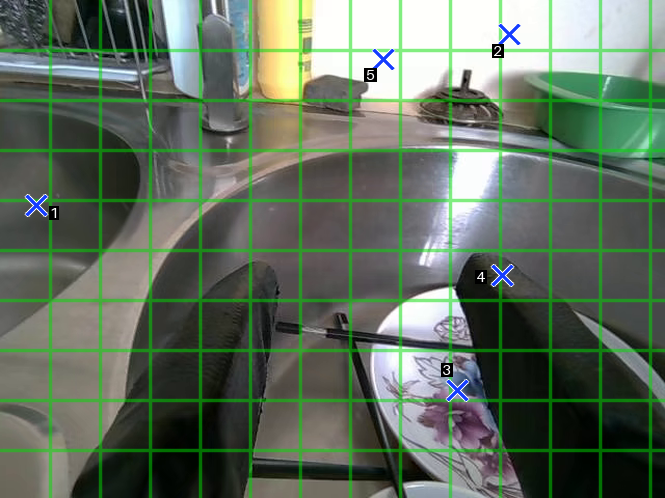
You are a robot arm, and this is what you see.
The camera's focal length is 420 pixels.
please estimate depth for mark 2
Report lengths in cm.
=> 38.6
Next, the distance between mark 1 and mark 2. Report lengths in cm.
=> 45.4
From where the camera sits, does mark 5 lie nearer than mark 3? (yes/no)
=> no
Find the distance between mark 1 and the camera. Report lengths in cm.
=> 37.3
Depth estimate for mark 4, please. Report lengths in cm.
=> 8.6
